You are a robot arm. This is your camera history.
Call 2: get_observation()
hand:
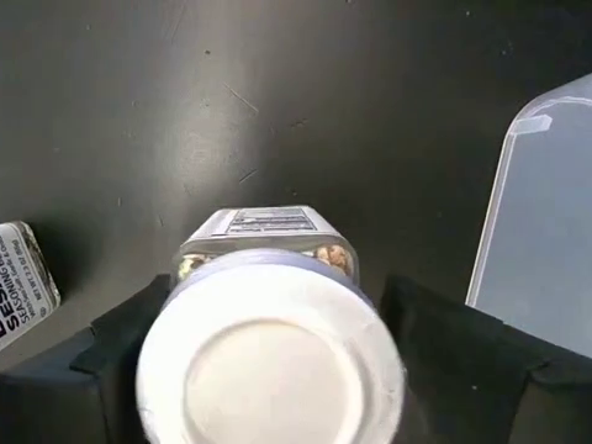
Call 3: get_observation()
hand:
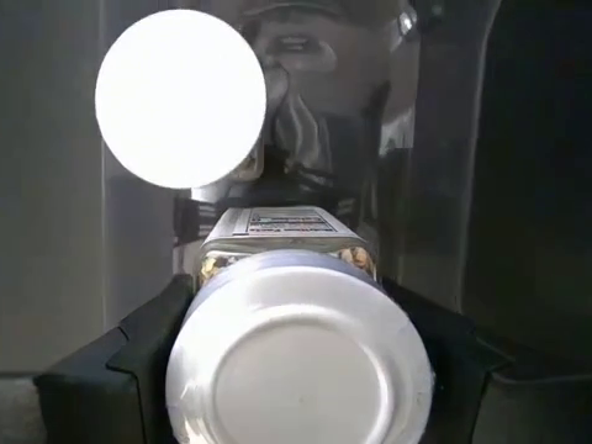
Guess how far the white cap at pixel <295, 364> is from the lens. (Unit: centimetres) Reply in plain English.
The z-distance from the camera to the white cap at pixel <295, 364> is 6.6 centimetres.
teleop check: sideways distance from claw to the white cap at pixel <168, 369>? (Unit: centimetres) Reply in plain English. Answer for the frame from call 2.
I need to move sideways to line up with the white cap at pixel <168, 369>, and the move is 2.3 centimetres left.
